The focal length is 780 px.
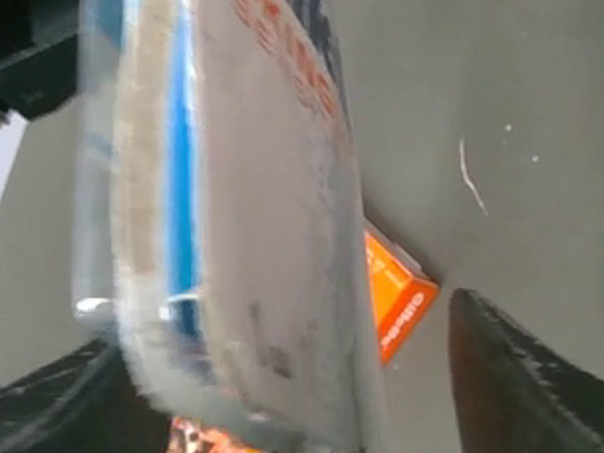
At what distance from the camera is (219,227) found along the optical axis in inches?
3.25

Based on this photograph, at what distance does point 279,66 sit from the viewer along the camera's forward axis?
0.361 ft

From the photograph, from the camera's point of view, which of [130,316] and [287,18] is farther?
[287,18]

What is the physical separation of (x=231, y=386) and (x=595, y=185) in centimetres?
26.1

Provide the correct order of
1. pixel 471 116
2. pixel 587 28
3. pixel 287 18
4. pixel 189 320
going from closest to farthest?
1. pixel 189 320
2. pixel 287 18
3. pixel 587 28
4. pixel 471 116

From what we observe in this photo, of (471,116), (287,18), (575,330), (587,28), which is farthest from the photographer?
(471,116)

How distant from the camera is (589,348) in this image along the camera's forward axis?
0.294 meters

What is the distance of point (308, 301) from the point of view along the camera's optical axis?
10.7 centimetres

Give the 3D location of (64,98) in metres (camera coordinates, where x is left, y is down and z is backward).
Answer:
(0.056, -0.030, -0.186)

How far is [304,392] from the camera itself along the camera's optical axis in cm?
9.8

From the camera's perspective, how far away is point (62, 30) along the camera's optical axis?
6.64 inches

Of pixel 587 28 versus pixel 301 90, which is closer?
pixel 301 90

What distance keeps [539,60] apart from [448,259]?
9.8 centimetres

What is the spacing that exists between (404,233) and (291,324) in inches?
10.75

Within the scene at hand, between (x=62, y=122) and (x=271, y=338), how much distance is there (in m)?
0.561

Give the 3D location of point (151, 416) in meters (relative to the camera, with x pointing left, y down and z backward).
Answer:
(0.024, 0.030, -0.124)

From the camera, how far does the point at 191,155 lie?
0.082 metres

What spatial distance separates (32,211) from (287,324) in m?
0.550

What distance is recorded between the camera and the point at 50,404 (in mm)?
92

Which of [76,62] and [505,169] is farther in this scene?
[505,169]

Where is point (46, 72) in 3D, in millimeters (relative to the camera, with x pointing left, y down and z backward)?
(57, -35, -176)

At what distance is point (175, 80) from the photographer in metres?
0.084
